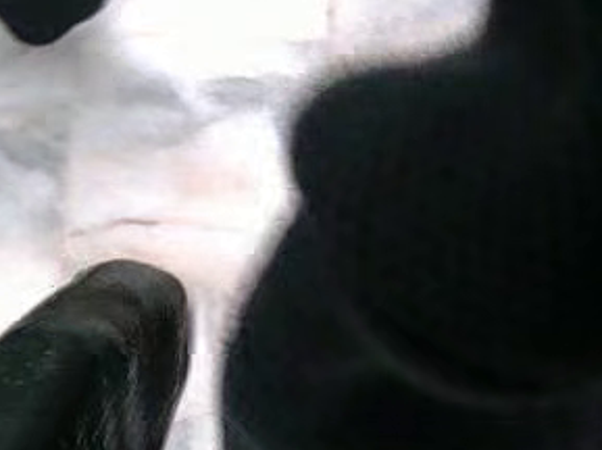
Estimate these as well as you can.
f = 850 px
### Point 38,144: less than 0.47m from camera? (yes/no)
No.

### Estimate the distance from the camera to point 46,78.
0.947m.

### How far does point 269,76 lie from the point of view of this shot?
0.890m.

### What's the camera depth reading for point 34,246?
0.877m.

### what depth is point 88,48 at
0.949m.

### Tell me the distance between the camera and point 42,278.
0.862m.

### From where this photo was taken, how far away is point 53,115?
0.929m.

